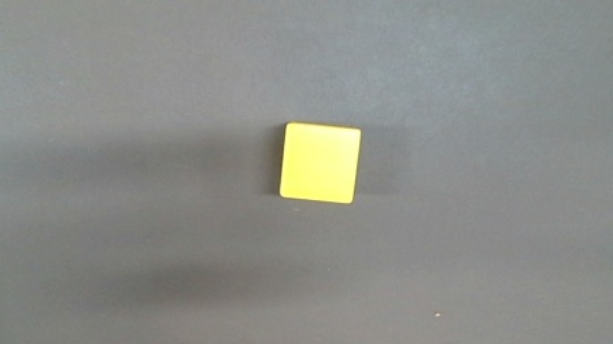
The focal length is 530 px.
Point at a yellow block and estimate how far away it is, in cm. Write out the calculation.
Pixel: (318, 172)
Opposite edges: (316, 199), (323, 125)
Size in the image = √((323 − 316)² + (199 − 125)²) = 74 px
Real size ≈ 4.9 cm
Depth = focal length × real size / size in the image = 530 × 4.9 / 74 = 35.1 cm
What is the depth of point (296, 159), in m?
0.353
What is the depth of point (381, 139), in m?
0.391
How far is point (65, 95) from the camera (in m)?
0.389
